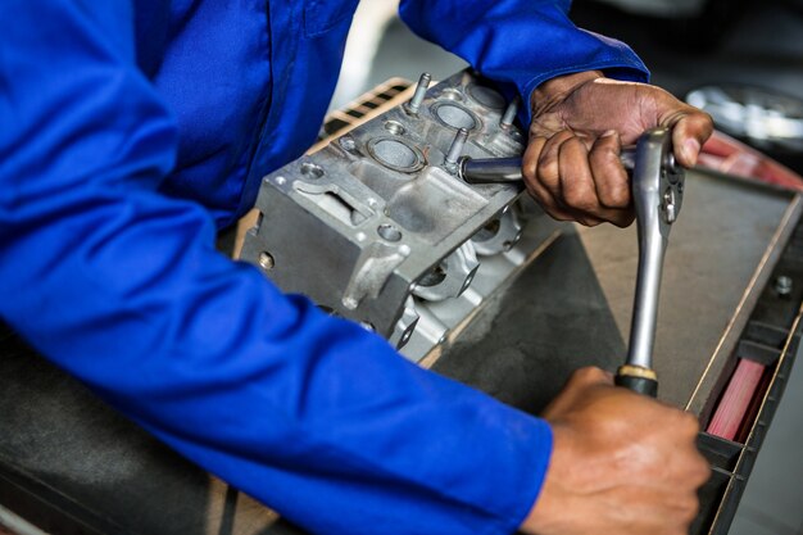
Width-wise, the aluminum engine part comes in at 16.4 cm.
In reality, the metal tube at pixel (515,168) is 1.8 cm wide.
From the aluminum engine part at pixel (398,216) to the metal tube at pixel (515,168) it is 10.4 cm.
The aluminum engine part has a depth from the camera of 106.2 cm.
